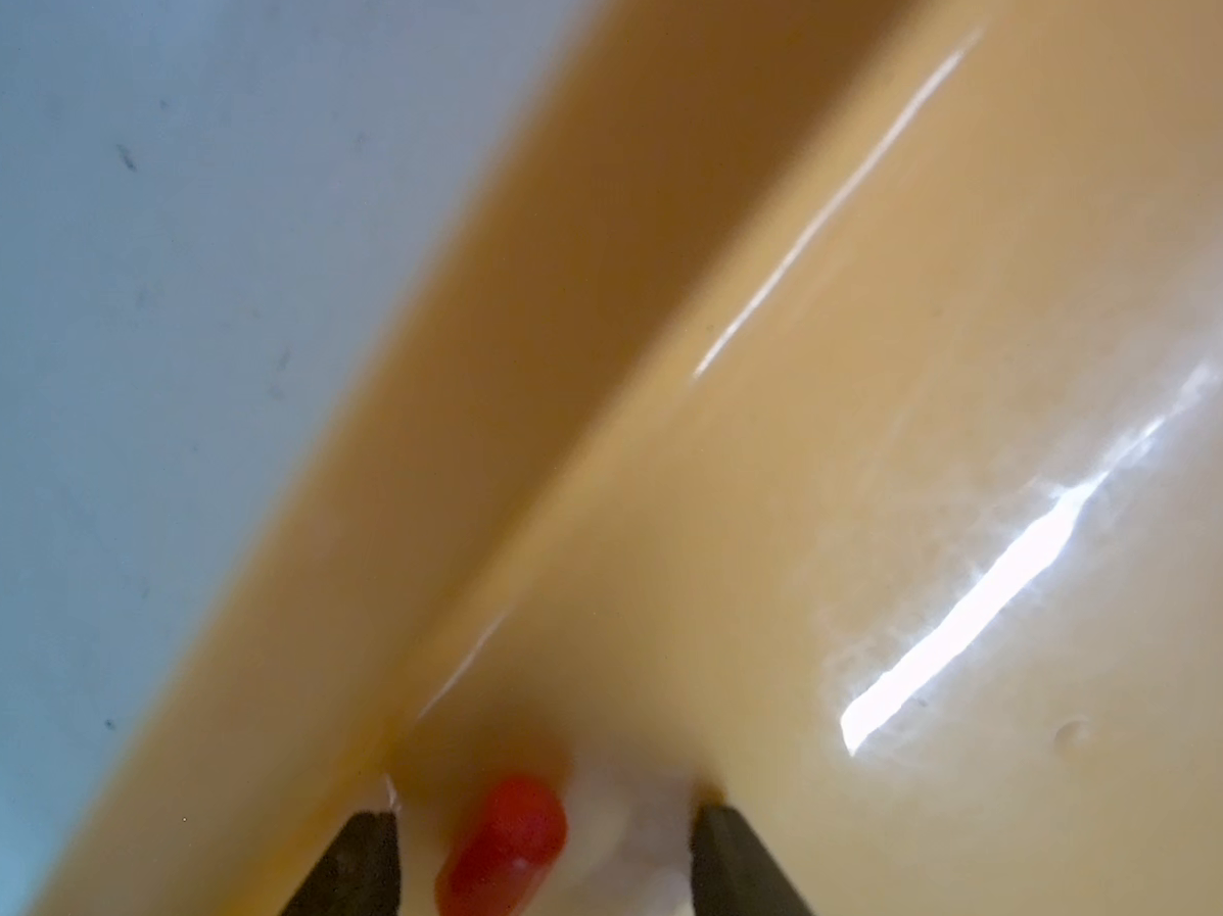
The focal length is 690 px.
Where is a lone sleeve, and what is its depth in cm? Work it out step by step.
Pixel: (501, 872)
Edge pixels: (462, 835), (543, 880)
Size in pixels = sqrt((543 - 462)^2 + (880 - 835)^2) = 93 px
Physical size: about 1.3 cm
Depth = focal length * physical size / size in pixels = 690 * 1.3 / 93 = 9.6 cm
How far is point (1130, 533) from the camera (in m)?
0.077
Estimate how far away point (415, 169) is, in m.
0.077
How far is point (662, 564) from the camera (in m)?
0.087
